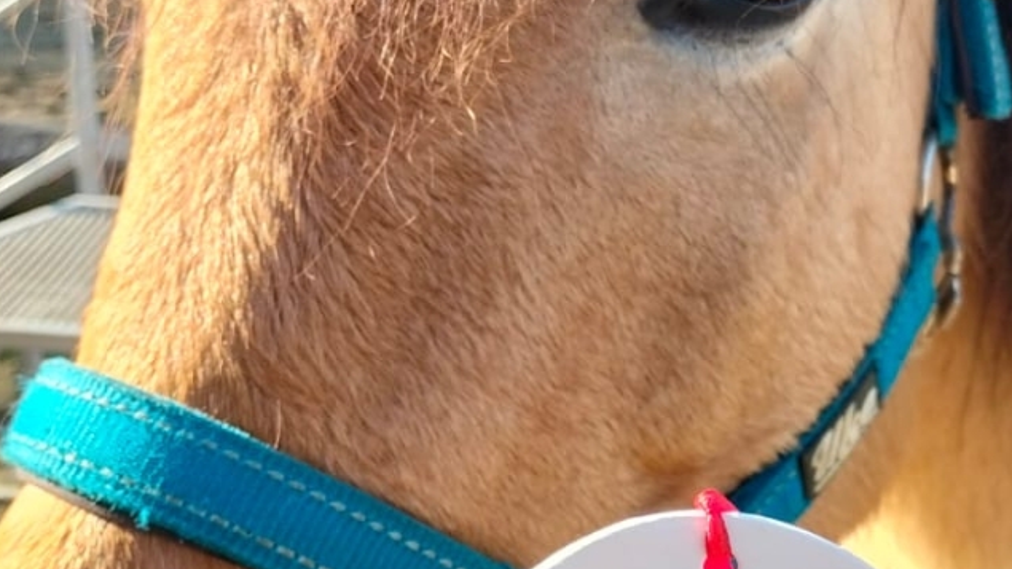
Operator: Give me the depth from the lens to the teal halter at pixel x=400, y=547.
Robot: approx. 441 millimeters
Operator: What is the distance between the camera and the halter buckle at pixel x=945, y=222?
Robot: approx. 570 millimeters
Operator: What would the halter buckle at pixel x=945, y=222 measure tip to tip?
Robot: approx. 58 millimeters
